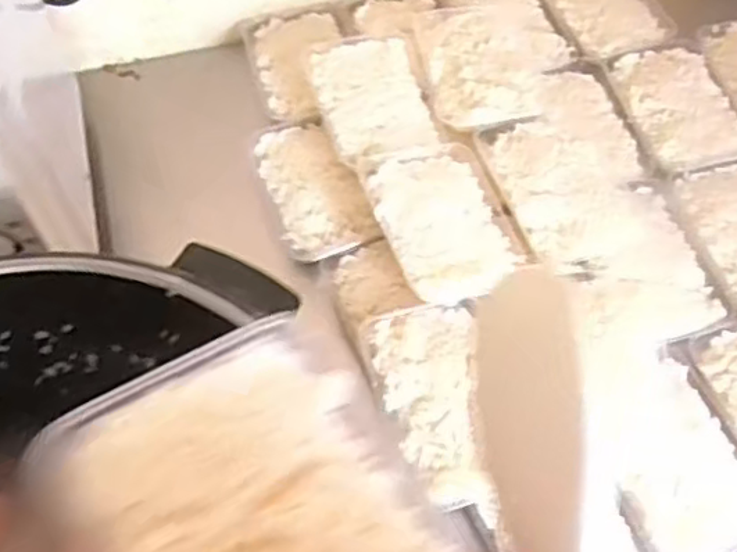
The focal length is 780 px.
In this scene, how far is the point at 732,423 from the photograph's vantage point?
0.634m

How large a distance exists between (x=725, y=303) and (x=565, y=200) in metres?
0.166

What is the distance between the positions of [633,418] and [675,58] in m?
0.432

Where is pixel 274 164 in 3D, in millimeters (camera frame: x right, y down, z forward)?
(-93, -110, 766)

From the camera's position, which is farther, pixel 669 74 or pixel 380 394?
pixel 669 74

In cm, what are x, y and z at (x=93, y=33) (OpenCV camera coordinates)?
(-30.2, -26.6, 85.2)

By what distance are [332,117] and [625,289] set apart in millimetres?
316

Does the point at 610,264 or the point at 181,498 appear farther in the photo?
the point at 610,264

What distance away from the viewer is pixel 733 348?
0.669 m

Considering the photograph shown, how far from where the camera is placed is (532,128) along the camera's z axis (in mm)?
756

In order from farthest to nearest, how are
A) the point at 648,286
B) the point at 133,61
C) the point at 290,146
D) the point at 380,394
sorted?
the point at 133,61
the point at 290,146
the point at 648,286
the point at 380,394

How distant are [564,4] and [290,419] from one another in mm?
742

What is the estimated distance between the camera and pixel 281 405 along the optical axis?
290 mm

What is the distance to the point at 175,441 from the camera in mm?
271

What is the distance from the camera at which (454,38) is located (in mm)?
813

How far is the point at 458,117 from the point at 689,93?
0.260 m

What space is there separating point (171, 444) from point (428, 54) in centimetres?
61.1

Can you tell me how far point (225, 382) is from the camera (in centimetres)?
28.5

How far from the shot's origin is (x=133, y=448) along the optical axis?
10.48 inches

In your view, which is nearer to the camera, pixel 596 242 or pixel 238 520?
pixel 238 520

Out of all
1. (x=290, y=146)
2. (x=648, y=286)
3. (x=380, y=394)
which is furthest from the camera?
(x=290, y=146)

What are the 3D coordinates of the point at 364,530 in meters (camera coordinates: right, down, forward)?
(-0.002, 0.091, 0.277)

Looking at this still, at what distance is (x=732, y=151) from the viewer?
78.1 centimetres
